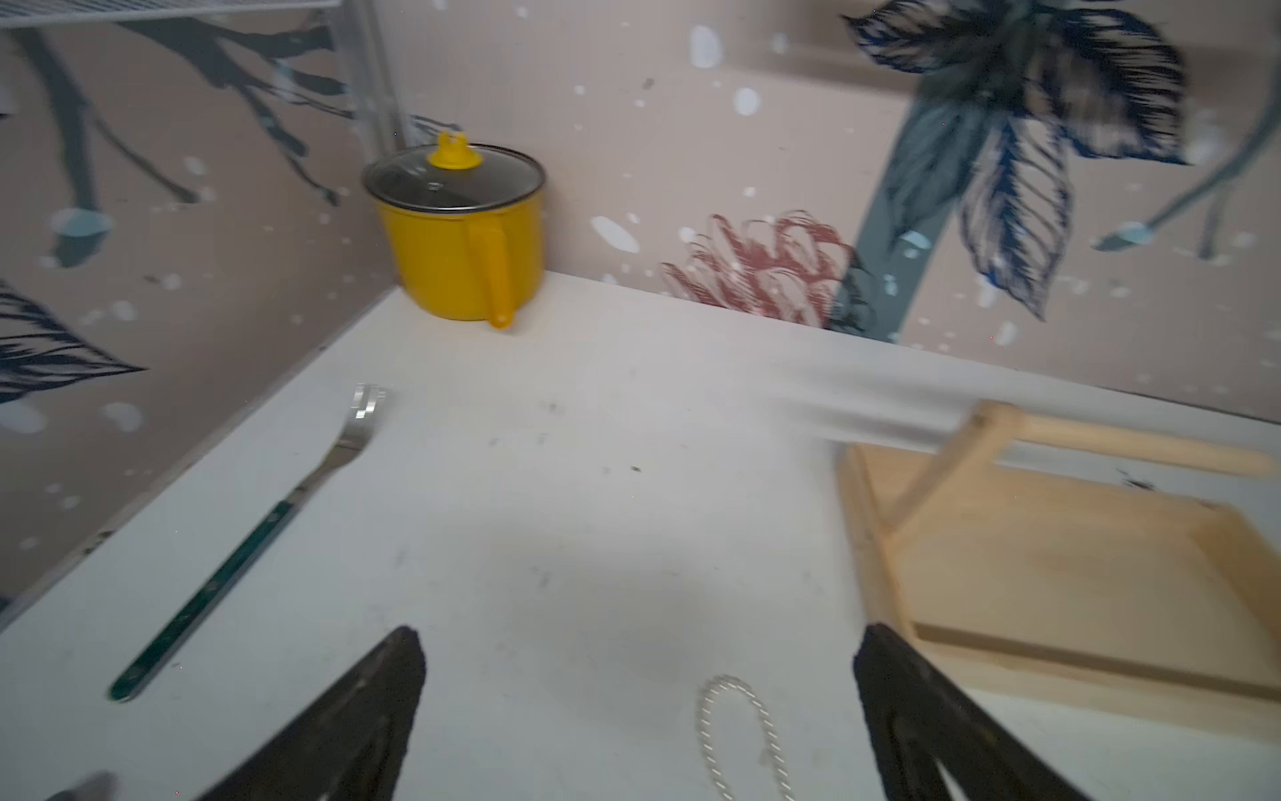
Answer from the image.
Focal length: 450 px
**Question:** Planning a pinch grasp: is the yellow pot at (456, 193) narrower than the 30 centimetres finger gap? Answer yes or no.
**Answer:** yes

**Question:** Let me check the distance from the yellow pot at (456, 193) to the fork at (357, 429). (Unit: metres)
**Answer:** 0.213 metres or so.

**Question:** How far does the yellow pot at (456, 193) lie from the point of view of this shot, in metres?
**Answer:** Roughly 0.411 metres.

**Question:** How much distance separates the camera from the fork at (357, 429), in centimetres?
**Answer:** About 37.1 centimetres.

